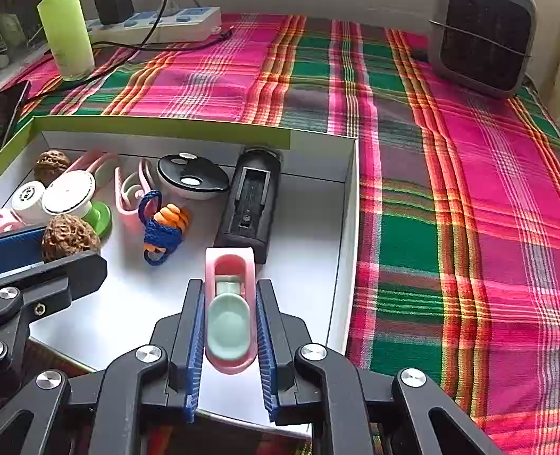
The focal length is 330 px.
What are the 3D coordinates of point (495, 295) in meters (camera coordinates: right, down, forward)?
(0.125, 0.040, 0.155)

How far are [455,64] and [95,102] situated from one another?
0.368m

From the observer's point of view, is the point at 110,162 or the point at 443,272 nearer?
the point at 443,272

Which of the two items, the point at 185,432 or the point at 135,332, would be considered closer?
the point at 185,432

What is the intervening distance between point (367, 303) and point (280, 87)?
0.652 ft

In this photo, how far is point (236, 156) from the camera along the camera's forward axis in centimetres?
19.4

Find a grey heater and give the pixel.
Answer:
(483,29)

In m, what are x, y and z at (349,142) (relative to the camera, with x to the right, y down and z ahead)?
(0.040, -0.046, 0.175)

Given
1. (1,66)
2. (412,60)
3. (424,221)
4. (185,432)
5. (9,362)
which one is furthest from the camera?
(1,66)

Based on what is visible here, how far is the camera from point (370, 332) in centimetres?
14.6

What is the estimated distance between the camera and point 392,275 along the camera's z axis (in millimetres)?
164

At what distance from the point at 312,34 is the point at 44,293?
396 millimetres

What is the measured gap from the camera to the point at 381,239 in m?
0.178

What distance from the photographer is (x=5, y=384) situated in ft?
0.183

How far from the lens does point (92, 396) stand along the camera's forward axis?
62 mm

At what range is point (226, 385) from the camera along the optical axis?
0.129m

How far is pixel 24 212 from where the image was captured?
0.521 ft

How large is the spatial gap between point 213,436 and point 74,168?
18.1cm
